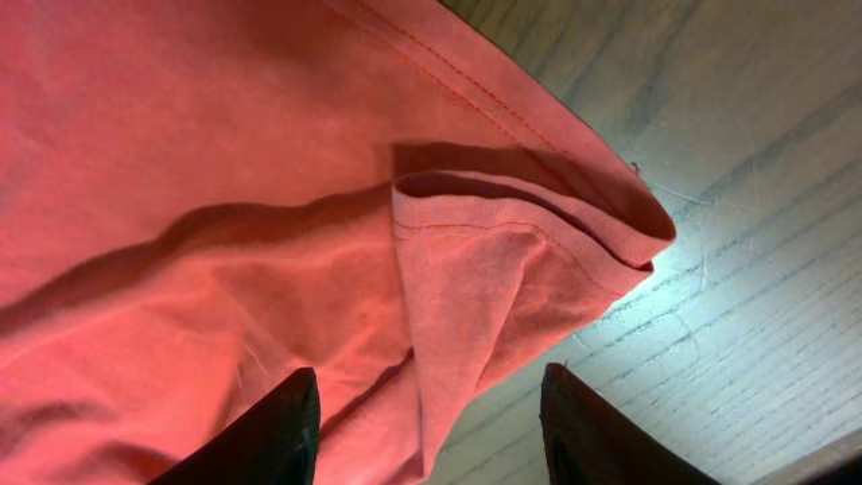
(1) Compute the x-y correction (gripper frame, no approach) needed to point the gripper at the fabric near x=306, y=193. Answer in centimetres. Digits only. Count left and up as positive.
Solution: (+4, +2)
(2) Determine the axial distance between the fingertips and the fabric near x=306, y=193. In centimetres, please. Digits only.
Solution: 8
